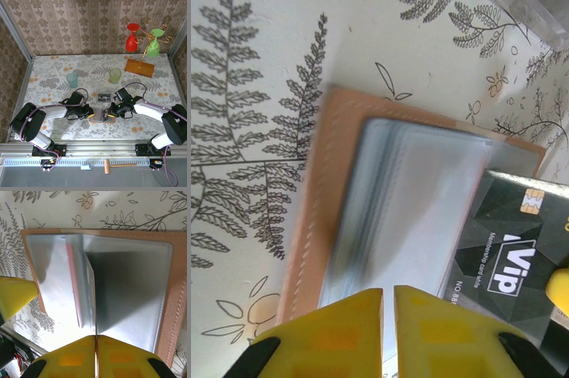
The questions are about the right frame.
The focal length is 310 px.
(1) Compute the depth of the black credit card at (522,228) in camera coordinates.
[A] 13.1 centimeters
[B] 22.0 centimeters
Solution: [A]
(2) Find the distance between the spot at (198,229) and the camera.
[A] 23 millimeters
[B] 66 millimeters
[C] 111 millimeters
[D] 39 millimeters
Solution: [B]
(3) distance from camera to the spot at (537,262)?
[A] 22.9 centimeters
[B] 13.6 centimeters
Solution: [B]
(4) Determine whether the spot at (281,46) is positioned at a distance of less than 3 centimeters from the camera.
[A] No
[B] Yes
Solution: [A]
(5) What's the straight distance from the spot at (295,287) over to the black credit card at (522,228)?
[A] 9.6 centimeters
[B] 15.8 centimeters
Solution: [A]
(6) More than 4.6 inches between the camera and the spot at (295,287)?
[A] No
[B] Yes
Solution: [A]
